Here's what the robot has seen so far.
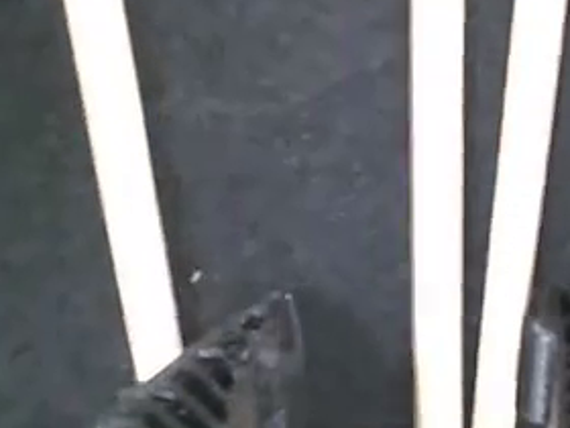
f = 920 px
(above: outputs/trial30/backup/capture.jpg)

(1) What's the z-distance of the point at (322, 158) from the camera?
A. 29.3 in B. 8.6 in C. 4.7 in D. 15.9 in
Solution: C
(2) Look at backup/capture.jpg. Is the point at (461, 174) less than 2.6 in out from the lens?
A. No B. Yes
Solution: A
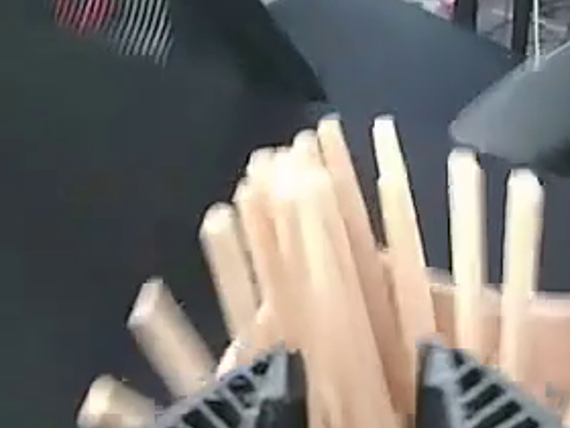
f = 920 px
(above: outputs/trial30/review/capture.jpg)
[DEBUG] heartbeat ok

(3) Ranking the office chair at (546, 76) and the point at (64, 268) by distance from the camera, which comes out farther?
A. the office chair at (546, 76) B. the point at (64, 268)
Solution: A
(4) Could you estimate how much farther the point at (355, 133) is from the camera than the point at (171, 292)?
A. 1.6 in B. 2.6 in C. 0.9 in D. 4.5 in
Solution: B
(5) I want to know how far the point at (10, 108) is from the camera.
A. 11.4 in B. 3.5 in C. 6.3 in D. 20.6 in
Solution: D
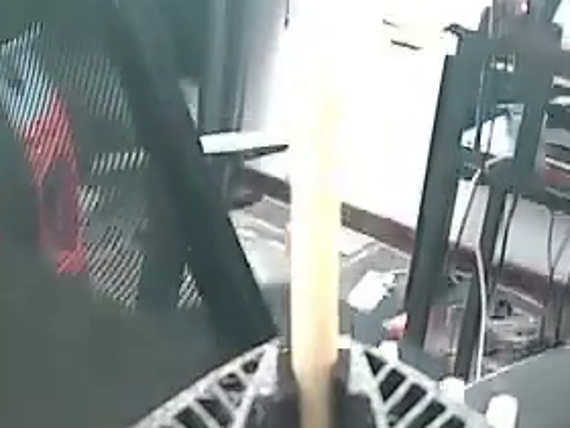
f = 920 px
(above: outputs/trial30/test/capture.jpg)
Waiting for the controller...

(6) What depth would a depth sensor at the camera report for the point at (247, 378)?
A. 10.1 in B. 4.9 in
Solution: B
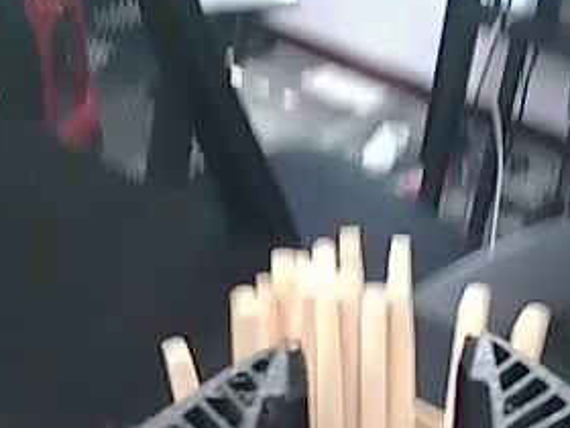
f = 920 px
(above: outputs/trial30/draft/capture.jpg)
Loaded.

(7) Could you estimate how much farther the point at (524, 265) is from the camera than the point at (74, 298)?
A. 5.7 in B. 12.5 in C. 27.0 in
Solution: A
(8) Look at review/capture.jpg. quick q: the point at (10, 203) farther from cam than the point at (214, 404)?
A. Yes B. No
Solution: A
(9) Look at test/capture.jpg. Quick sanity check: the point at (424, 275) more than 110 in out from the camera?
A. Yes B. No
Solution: B
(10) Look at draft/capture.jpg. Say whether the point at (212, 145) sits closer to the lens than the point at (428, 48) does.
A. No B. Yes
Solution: B
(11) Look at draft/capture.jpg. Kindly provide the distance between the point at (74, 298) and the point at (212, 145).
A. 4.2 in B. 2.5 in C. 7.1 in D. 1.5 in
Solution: A
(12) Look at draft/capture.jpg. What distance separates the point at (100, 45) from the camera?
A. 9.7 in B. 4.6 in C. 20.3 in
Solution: C
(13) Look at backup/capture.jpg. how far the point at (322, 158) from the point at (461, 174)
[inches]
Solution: 0.7 in
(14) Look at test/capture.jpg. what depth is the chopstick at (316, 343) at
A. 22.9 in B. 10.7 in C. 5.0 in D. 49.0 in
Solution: C
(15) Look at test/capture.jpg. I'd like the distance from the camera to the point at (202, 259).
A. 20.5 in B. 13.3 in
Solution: A
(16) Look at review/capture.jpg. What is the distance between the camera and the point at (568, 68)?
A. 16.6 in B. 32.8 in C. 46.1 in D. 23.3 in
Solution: D
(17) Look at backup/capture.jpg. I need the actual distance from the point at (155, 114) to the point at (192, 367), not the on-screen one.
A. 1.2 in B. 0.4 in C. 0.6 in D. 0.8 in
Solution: A
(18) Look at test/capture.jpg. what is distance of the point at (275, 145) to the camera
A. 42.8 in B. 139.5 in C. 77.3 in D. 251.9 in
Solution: A
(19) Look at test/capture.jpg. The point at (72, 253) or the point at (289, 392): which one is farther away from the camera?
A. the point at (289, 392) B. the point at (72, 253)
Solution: B
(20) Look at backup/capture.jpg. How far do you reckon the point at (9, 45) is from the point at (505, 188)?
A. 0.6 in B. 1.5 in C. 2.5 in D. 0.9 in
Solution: C
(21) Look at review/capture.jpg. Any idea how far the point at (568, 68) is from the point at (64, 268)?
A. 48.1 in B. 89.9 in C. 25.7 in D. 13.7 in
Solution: D
